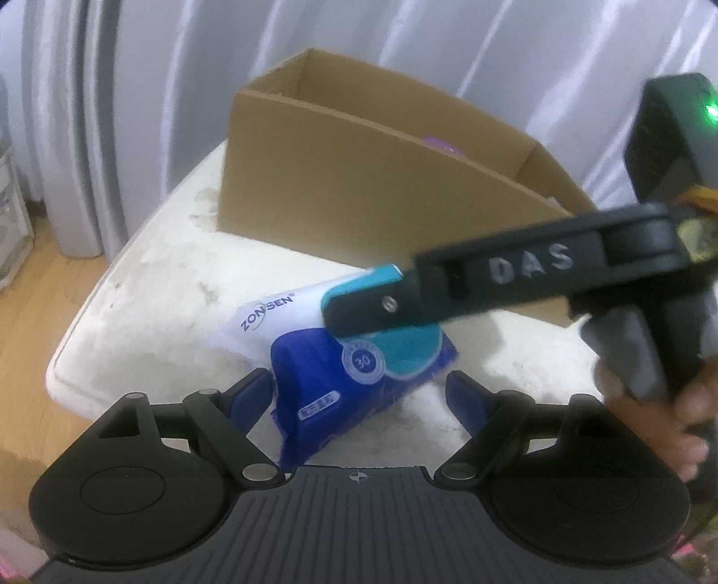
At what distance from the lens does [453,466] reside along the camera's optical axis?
6.4 cm

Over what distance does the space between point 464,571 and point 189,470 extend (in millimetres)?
56

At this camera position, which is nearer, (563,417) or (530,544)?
(530,544)

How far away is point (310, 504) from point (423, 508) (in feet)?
0.068

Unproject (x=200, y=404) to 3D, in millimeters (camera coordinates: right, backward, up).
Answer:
(-45, -87, -30)

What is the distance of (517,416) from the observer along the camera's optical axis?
3.16 inches

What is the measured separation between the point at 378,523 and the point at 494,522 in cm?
2.1

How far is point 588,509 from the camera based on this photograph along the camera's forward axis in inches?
1.69

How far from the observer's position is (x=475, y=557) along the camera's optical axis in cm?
4.0

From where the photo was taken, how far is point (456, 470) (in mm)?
63

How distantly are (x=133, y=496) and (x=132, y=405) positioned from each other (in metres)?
0.038

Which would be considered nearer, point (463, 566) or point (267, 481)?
point (463, 566)

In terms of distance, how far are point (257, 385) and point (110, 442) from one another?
61 millimetres

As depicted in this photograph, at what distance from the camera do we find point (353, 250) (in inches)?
9.76

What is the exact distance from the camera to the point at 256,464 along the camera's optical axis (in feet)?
0.212

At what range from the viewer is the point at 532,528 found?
4.3 cm

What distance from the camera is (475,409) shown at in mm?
104

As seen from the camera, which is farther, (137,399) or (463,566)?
(137,399)

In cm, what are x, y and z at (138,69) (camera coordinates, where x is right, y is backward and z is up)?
(-28.2, -29.2, 29.8)

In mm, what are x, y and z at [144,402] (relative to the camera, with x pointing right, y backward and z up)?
(-61, -81, -29)
